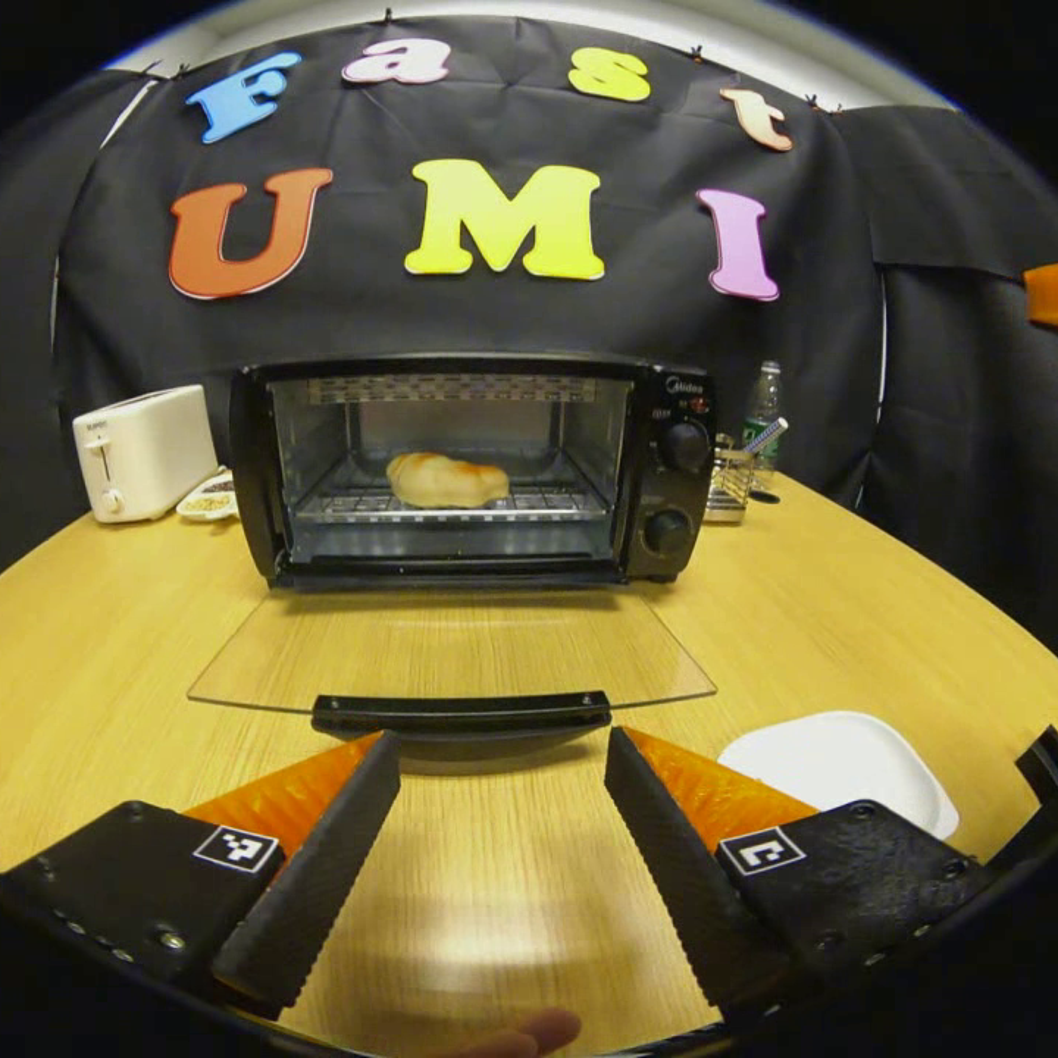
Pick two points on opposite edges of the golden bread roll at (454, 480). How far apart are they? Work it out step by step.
True size ≈ 8.7 cm
Edge pixels: (388, 480), (507, 480)
Size in pixels = 507 − 388 = 119 px
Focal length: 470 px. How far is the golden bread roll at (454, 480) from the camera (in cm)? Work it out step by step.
Depth = focal length × true size / size in pixels = 470 × 8.7 / 119 = 34.4 cm
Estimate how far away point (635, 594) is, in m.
0.358
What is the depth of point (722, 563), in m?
0.409
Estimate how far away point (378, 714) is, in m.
0.181
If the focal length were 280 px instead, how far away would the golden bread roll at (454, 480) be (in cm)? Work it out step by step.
Depth = focal length × true size / size in pixels = 280 × 8.7 / 119 = 20.5 cm
